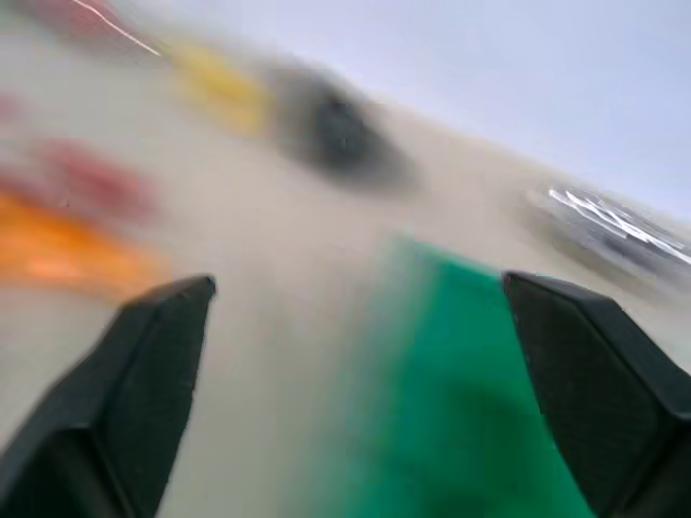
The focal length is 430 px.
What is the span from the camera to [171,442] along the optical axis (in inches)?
2.89

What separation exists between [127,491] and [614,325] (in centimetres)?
7.9

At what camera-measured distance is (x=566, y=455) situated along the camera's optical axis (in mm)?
76

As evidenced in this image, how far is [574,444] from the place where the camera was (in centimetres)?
7.3

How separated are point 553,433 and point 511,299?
1.17 inches

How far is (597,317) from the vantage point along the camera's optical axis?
0.230ft

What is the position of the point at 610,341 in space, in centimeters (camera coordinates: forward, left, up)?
(6.5, -4.2, -1.3)

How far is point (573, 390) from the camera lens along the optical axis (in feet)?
0.24

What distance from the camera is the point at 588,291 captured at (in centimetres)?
7.7

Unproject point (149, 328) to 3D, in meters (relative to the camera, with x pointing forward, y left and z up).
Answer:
(0.068, 0.031, -0.011)

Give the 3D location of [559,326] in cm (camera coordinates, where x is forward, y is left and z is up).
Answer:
(7.7, -4.0, -1.3)

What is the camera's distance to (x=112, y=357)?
0.06 m

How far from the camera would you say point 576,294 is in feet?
0.25

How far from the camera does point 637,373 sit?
0.06 meters
